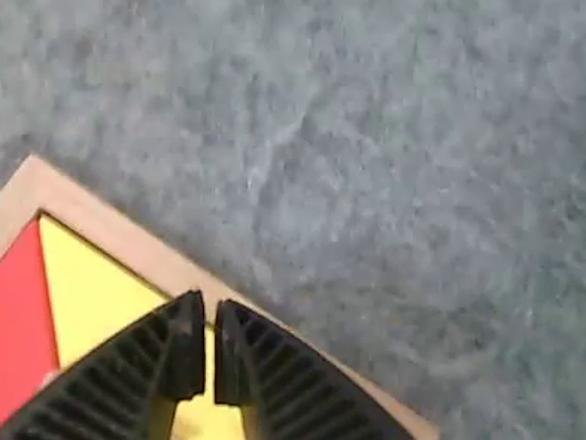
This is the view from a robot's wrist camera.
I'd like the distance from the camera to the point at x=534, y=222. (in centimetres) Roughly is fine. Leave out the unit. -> 18
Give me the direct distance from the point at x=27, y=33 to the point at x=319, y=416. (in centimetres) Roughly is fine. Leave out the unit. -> 13
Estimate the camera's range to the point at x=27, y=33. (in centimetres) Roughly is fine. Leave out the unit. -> 17
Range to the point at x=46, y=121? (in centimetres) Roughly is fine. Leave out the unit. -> 17
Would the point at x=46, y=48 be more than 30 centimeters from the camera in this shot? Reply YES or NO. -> NO
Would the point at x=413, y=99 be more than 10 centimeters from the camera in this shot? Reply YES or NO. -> YES
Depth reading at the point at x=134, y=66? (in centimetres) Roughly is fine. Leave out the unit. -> 18
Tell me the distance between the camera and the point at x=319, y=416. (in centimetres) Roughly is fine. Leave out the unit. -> 10
